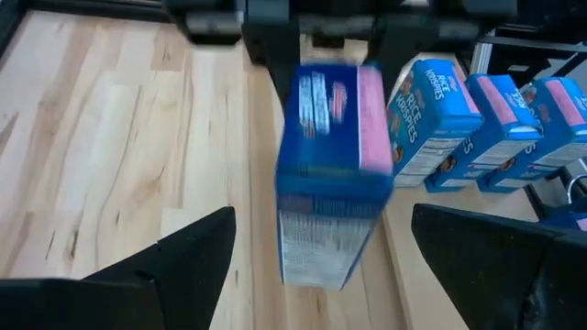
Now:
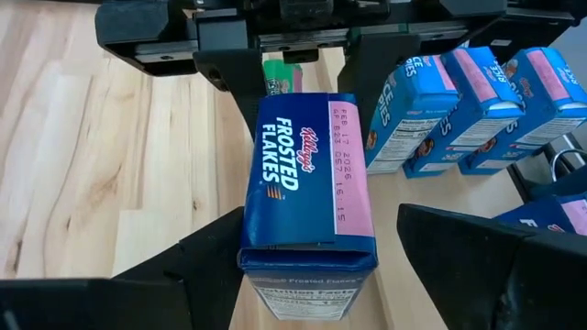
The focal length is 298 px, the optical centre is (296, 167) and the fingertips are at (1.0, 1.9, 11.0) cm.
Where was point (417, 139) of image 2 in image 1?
[441, 156]
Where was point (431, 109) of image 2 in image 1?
[456, 129]
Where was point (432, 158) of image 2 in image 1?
[454, 174]
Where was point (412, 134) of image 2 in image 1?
[437, 151]
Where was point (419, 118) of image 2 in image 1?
[445, 137]
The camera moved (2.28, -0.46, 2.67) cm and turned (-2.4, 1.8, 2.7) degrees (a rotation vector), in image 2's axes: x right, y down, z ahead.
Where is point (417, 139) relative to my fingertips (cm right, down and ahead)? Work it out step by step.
Match in image 1: (441, 156)
Lens distortion: small
Corrected for the turn = (441, 156) rotated by (2.4, -1.8, -2.7) degrees = (429, 137)
Parallax in x = 429 − 417 = 12 px
Pixels from centre = 429 − 296 = 133 px
Depth = (focal length × move right − pixels from centre × move ahead) ÷ parallax = (298 × 2.28 − 133 × 2.67) ÷ 12 = (679.44 − 355.11) ÷ 12 = 324.33 ÷ 12 = 27.0 cm
Right of the camera = (x − centre x) × depth ÷ focal length = (417 − 296) × 27.0 ÷ 298 = 11.0 cm
Down from the camera = (y − centre y) × depth ÷ focal length = (139 − 167) × 27.0 ÷ 298 = -2.5 cm
Offset = (right, down, depth) − fingertips = (11.0, -2.5, 27.0) − (1.0, 1.9, 11.0) = (10.0, -4.4, 16.0) cm
Between the fingers? no
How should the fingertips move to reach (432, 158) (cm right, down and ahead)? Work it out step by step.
Match in image 1: (454, 174)
Lens distortion: small
Corrected for the turn = (454, 174) rotated by (2.4, -1.8, -2.7) degrees = (442, 154)
Parallax in x = 442 − 432 = 10 px
Pixels from centre = 442 − 296 = 146 px
Depth = (focal length × move right − pixels from centre × move ahead) ÷ parallax = (298 × 2.28 − 146 × 2.67) ÷ 10 = (679.44 − 389.82) ÷ 10 = 289.62 ÷ 10 = 29.0 cm
Right of the camera = (x − centre x) × depth ÷ focal length = (432 − 296) × 29.0 ÷ 298 = 13.2 cm
Down from the camera = (y − centre y) × depth ÷ focal length = (158 − 167) × 29.0 ÷ 298 = -0.9 cm
Offset = (right, down, depth) − fingertips = (13.2, -0.9, 29.0) − (1.0, 1.9, 11.0) = (12.2, -2.8, 18.0) cm
Between the fingers? no
